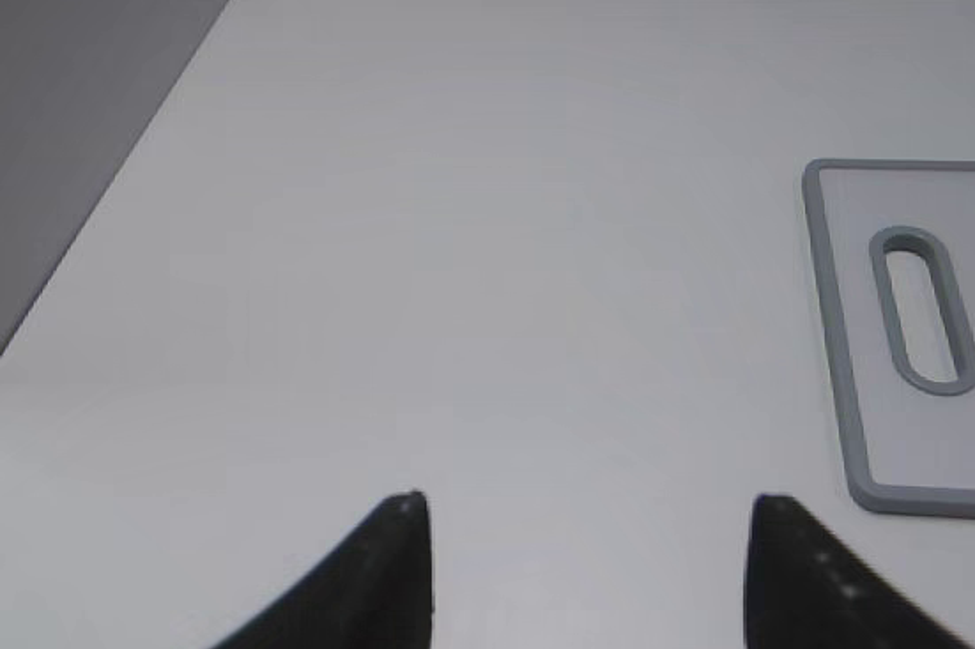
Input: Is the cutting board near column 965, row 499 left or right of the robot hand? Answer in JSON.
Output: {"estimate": "right"}
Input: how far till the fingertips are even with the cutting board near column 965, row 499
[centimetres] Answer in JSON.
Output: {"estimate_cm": 21}
